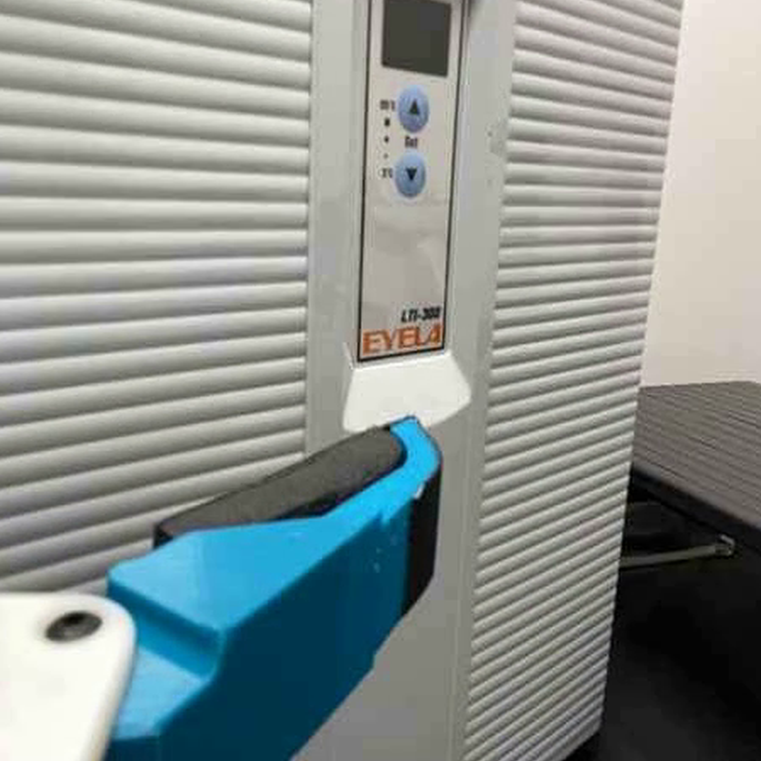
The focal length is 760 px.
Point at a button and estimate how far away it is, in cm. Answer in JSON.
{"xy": [412, 100], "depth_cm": 21.7}
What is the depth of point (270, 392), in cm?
20.3
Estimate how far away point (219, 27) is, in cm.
17.7
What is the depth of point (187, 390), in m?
0.188
